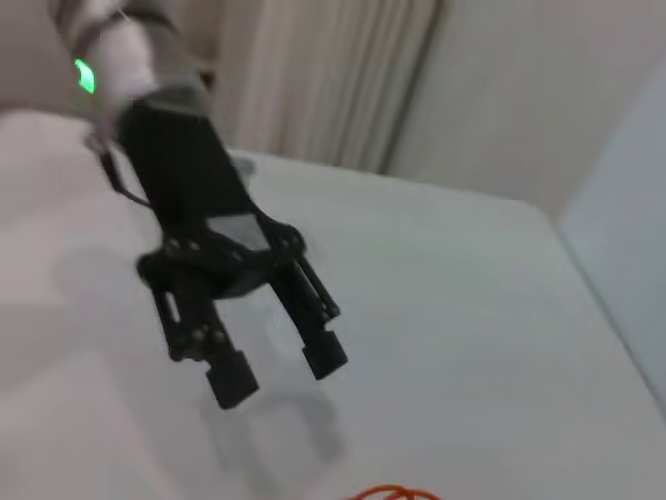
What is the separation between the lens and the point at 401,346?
499mm

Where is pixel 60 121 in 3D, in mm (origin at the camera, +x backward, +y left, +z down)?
(-593, 259, -121)

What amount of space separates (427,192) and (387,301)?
0.629 feet

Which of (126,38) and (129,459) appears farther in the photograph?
(129,459)

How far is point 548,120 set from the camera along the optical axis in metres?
0.864

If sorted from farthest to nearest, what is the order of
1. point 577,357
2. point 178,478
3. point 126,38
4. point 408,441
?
point 577,357 → point 408,441 → point 178,478 → point 126,38

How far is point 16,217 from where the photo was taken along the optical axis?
1.604 feet

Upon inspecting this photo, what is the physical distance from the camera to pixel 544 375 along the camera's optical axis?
20.38 inches

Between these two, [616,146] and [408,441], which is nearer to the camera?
[408,441]

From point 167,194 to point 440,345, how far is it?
298mm

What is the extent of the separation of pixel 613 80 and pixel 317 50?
2.035 feet

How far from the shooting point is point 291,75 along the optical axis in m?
1.249

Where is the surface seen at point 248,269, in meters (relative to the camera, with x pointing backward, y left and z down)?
(-0.273, 0.039, 0.008)

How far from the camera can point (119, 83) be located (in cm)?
29.2

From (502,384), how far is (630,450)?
10.4 centimetres

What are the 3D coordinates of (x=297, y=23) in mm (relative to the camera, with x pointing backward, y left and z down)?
(-1178, 77, -422)

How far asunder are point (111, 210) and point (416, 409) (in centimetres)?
29.3

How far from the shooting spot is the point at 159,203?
284 millimetres

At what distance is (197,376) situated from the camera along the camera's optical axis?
1.399ft

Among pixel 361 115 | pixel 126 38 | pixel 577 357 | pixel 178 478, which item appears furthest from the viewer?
pixel 361 115

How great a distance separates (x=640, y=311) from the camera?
1.864 feet

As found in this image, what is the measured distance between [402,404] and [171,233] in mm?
251

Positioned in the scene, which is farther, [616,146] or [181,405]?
[616,146]
